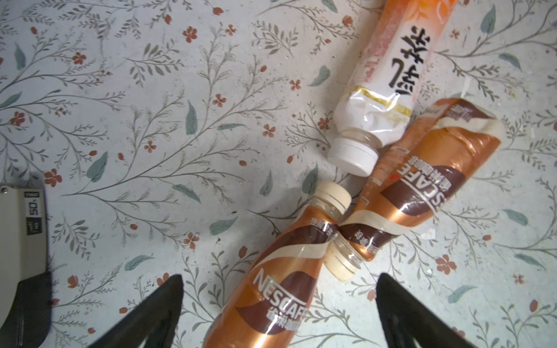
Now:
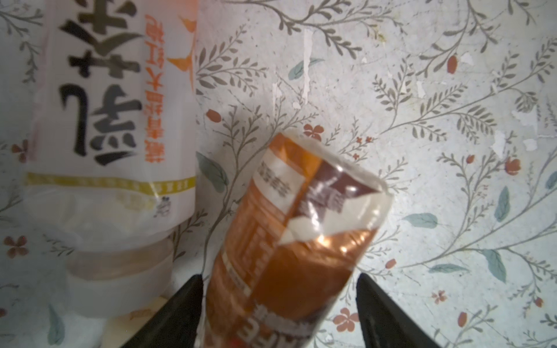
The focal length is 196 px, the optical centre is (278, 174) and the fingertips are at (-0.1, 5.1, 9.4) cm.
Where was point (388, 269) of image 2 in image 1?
[484, 240]
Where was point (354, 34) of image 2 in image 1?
[496, 88]
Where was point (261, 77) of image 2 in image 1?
[434, 92]
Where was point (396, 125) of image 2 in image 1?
[511, 148]
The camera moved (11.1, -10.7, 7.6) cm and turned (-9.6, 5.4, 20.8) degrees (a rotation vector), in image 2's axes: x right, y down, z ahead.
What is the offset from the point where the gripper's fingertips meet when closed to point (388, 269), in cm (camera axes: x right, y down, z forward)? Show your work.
In image 1: (484, 240)
Lens distortion: small
Corrected for the turn = (484, 240) rotated by (9.6, -5.4, -20.8) degrees = (450, 136)
Shift in y = 136 - 269 = -133 px
Pixels from centre = 136 - 174 = -38 px
Depth = (focal length * move down - pixels from centre * move ahead) / shift = (196 * (-10.7) - (-38) * 7.6) / (-133) = (-2097.2 - (-288.8)) / (-133) = -1808.4 / (-133) = 13.6 cm
Right of the camera: about 7.7 cm
Down from the camera: about 6.2 cm
Offset = (right, down, depth) - fingertips = (7.7, 6.2, 13.6) - (-0.1, 5.1, 9.4) = (7.8, 1.1, 4.2) cm
Is that point where the fingertips would close? no
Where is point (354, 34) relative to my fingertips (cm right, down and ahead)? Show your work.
In image 1: (496, 88)
Lens distortion: small
Corrected for the turn = (496, 88) rotated by (9.6, -5.4, -20.8) degrees = (432, -18)
Shift in x = 432 - 354 = 78 px
Pixels from centre = 432 - 278 = 154 px
Depth = (focal length * move right - pixels from centre * move ahead) / shift = (196 * 11.1 - 154 * 7.6) / 78 = (2175.6 - 1170.4) / 78 = 1005.2 / 78 = 12.9 cm
Right of the camera: about 5.0 cm
Down from the camera: about -8.6 cm
Offset = (right, down, depth) - fingertips = (5.0, -8.6, 12.9) - (-0.1, 5.1, 9.4) = (5.1, -13.7, 3.5) cm
Is that point where the fingertips would close? no
